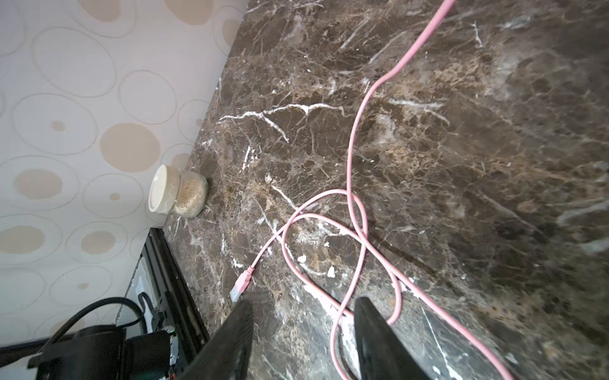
**Question:** If the cream lid located at <165, 189> were pushed to the left in the image, would it end up nearer the photo's centre?
**Answer:** no

**Question:** If the photo is revealed on screen with an upward wipe, which of the cream lid located at <165, 189> or the plug located at <240, 289> shows up first?
**Answer:** the plug

